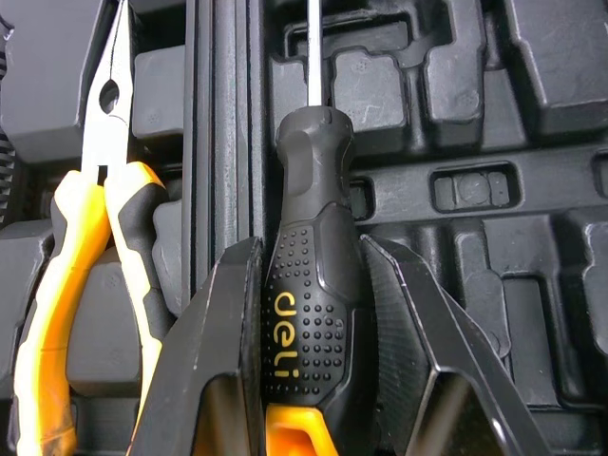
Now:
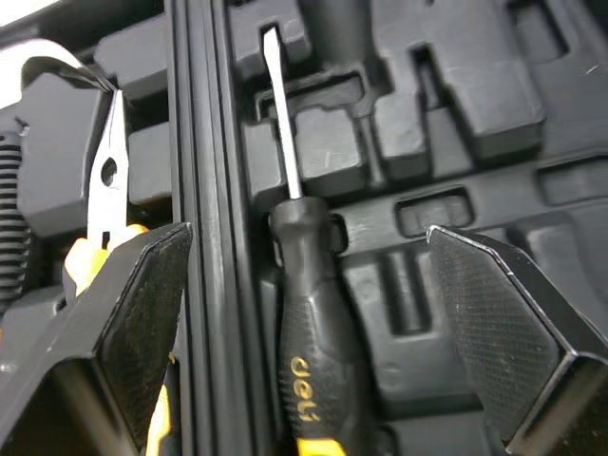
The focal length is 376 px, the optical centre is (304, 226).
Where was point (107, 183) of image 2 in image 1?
[107, 110]
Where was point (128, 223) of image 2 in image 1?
[129, 160]
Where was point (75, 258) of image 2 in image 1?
[67, 193]
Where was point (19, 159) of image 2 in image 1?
[4, 68]
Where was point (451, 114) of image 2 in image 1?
[511, 78]
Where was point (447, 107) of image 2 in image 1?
[507, 69]
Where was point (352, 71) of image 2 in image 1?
[401, 13]
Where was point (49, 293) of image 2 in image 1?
[35, 227]
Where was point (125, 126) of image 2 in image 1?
[131, 44]
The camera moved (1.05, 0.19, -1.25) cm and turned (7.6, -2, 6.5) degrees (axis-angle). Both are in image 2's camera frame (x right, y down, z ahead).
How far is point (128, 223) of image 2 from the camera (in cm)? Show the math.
Same point in image 1: (129, 160)
Lens distortion: small
Without the rotation = (129, 160) rotated by (-7.6, 2, -6.5) degrees = (143, 230)
Disparity in x = 143 - 128 = 15 px
Pixels from centre = 143 - 304 = -161 px
Depth = (focal length * move right - pixels from centre * move ahead) / disparity = (376 * 1.05 - (-161) * (-1.25)) / 15 = (394.8 - 201.25) / 15 = 193.55 / 15 = 12.9 cm
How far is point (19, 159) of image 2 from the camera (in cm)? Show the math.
Same point in image 1: (4, 68)
Lens distortion: small
Without the rotation = (4, 68) rotated by (-7.6, 2, -6.5) degrees = (24, 158)
Disparity in x = 24 - 19 = 5 px, too small to triangulate
Estimated depth: about 15.7 cm
